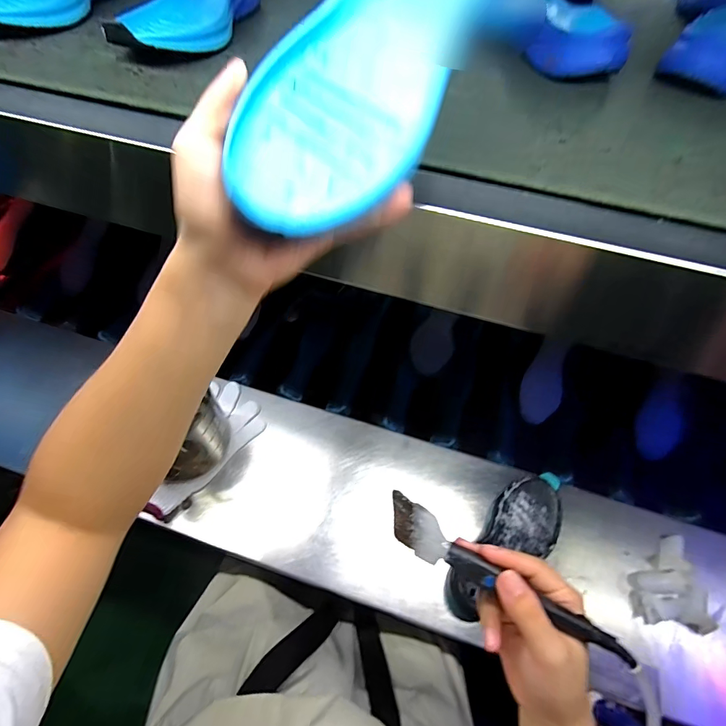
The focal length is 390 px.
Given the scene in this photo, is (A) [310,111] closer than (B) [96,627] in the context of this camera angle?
Yes

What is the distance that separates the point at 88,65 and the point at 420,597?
2.309 ft

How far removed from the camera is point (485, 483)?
594 mm

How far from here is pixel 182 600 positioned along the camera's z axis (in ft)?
1.799

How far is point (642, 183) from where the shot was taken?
0.998 ft

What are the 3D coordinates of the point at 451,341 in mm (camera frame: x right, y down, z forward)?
(154, -38, 699)

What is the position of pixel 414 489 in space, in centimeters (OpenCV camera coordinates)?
(7.4, 18.7, 58.0)

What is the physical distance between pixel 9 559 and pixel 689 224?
0.474 meters

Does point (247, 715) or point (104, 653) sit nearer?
point (247, 715)

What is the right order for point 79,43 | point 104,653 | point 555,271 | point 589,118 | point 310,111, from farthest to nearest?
1. point 555,271
2. point 104,653
3. point 79,43
4. point 589,118
5. point 310,111

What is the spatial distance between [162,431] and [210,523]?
15.47 inches

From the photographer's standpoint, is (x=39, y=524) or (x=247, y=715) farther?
(x=247, y=715)

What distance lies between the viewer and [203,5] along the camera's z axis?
1.415 ft

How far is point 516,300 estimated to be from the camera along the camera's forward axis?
2.319 feet

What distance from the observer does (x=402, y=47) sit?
0.727 feet

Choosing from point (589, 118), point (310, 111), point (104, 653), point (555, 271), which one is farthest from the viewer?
point (555, 271)

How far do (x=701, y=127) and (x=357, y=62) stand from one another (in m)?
0.336

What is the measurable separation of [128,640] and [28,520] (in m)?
0.369

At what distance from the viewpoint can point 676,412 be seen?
701 millimetres

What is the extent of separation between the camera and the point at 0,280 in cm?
88.7

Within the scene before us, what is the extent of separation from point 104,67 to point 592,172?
45.6cm

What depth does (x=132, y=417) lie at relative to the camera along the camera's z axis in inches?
8.46

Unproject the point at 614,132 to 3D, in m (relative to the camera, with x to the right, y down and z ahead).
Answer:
(0.218, -0.201, 0.346)
